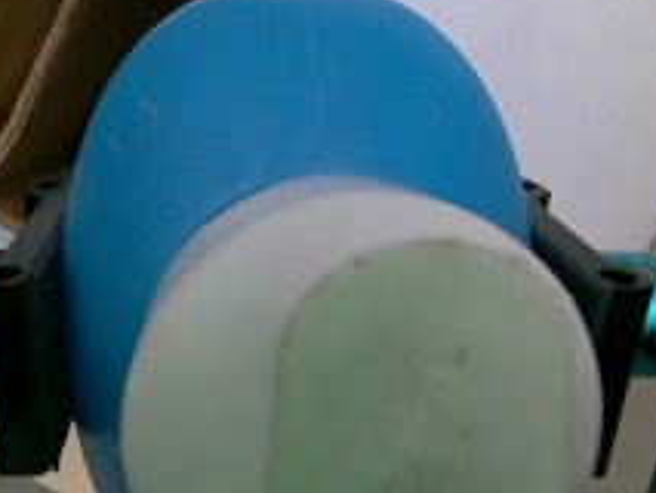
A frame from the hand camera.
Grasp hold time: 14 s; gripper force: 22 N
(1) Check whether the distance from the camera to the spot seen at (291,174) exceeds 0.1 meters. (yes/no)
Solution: No
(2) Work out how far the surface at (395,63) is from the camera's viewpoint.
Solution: 0.091 meters
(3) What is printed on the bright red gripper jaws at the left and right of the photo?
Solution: The gripper jaws are not bright red but dark, nearly black, and no print is visible on them.
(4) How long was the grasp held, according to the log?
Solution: 14 s
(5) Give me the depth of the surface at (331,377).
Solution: 0.056 meters
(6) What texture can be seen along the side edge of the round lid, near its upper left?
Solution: It has a row of fine ridges.
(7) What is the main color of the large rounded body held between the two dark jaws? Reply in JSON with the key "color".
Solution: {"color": "blue"}
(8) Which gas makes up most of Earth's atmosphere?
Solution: Nitrogen makes up most of Earth's atmosphere, at about 78 percent.
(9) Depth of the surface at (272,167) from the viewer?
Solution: 0.077 meters
